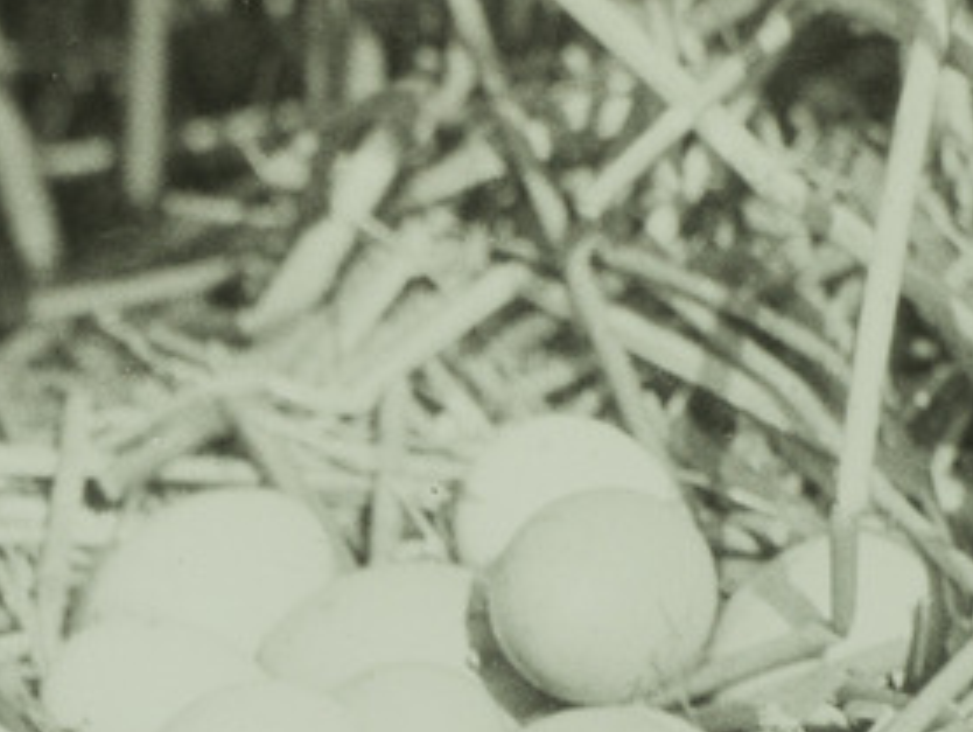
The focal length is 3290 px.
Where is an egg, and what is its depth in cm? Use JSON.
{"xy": [215, 565], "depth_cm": 74.8}
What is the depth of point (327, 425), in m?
0.822
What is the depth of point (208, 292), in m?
0.891
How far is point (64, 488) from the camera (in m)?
0.795
